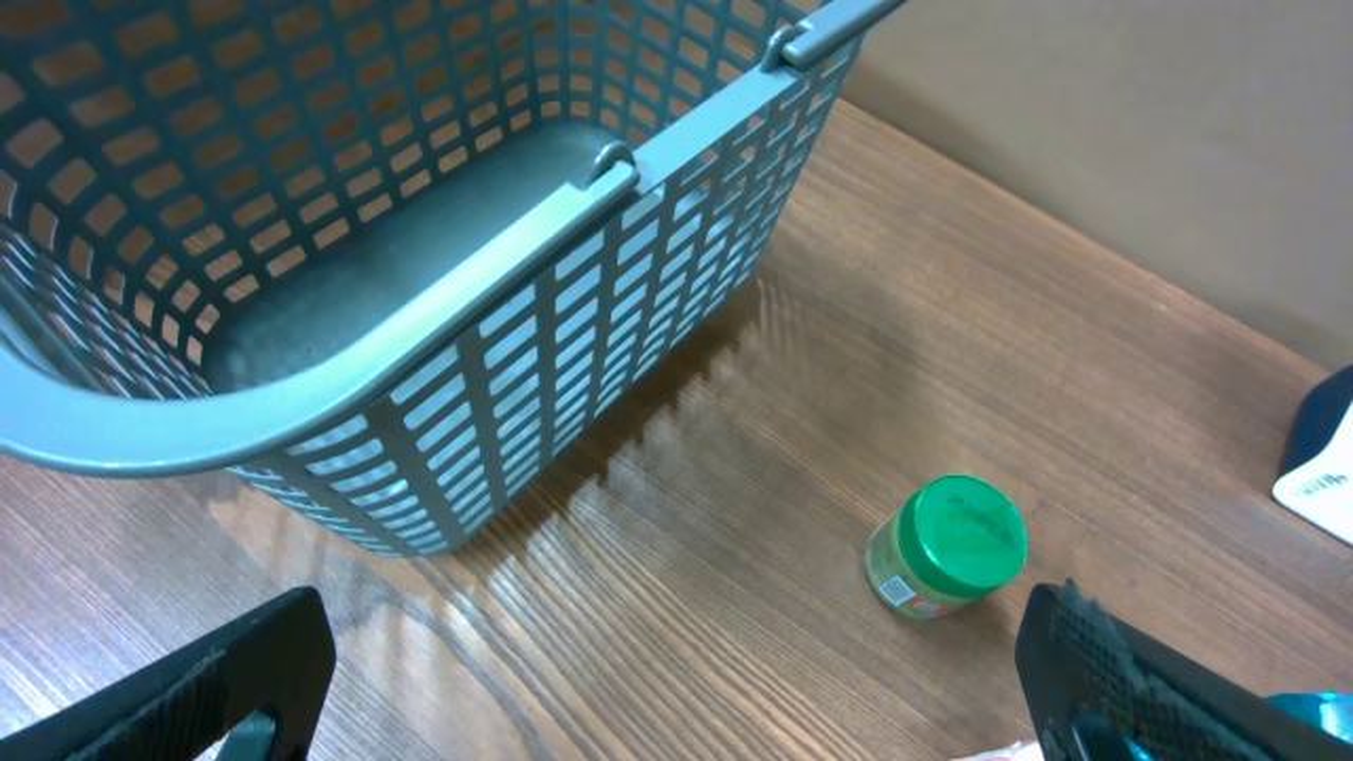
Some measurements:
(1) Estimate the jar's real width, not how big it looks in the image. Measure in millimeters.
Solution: Approximately 61 mm.
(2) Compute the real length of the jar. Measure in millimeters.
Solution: Approximately 98 mm.
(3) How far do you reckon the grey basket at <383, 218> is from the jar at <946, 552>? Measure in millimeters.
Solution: Approximately 459 mm.
